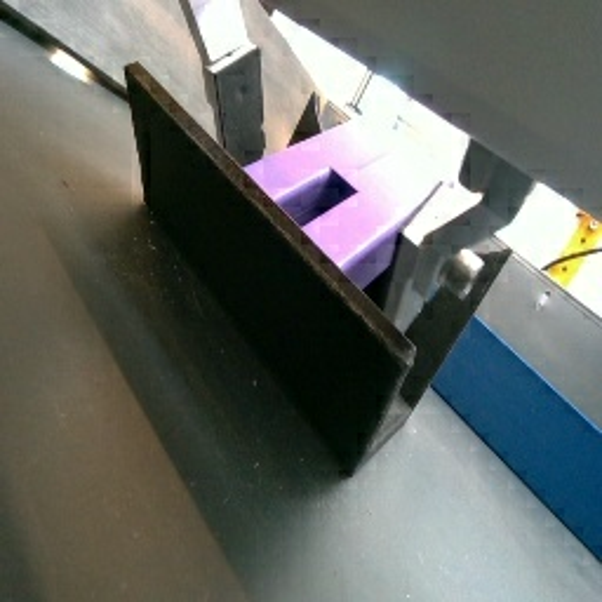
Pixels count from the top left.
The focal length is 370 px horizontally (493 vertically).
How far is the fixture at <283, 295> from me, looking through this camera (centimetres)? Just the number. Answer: 10.0
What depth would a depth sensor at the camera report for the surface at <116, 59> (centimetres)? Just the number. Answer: 27.7
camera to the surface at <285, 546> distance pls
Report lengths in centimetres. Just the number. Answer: 7.4
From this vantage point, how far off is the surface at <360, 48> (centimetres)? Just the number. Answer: 8.0
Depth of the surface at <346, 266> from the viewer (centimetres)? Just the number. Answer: 12.6
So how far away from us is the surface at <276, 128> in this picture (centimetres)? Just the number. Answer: 48.7
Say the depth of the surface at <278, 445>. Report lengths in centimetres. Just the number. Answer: 9.7
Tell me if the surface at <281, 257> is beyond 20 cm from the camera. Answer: No
